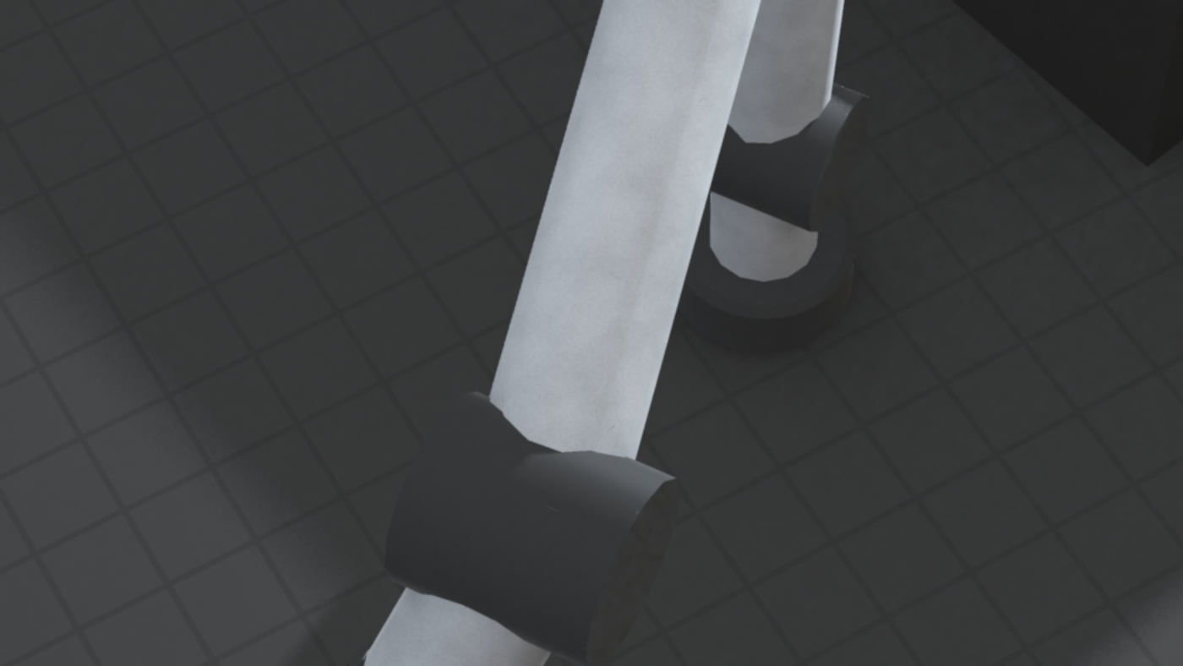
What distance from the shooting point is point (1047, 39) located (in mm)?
1549

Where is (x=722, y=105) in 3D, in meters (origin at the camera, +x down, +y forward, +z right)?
(-0.069, 1.039, 0.039)

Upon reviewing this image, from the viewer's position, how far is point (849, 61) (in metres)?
1.579

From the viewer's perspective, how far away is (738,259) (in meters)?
1.464

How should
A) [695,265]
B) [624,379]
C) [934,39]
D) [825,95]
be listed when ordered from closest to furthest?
[624,379], [825,95], [695,265], [934,39]

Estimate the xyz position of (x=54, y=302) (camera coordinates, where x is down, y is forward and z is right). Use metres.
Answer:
(-0.013, 1.514, -0.236)

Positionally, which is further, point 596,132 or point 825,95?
point 825,95

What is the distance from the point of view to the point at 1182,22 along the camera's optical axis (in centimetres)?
146.0

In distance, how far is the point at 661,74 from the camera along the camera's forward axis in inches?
40.48

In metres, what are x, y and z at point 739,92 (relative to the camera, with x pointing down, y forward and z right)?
(-0.096, 1.378, 0.059)

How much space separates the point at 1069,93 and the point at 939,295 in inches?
4.87

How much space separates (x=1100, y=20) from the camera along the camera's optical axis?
1.504 meters

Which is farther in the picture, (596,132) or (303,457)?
(303,457)

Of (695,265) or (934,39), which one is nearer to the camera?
(695,265)

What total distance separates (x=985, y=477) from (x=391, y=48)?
346mm

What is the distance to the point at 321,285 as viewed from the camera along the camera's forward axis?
1517 mm

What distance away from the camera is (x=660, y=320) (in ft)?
3.334

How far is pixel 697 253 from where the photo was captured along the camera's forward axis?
1.481 meters

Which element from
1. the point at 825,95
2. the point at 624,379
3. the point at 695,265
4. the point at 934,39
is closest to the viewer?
the point at 624,379

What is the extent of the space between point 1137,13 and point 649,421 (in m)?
0.273

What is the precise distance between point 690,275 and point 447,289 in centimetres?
11.3

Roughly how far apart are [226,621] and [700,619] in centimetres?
19.6

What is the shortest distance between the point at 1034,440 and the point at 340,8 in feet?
1.265
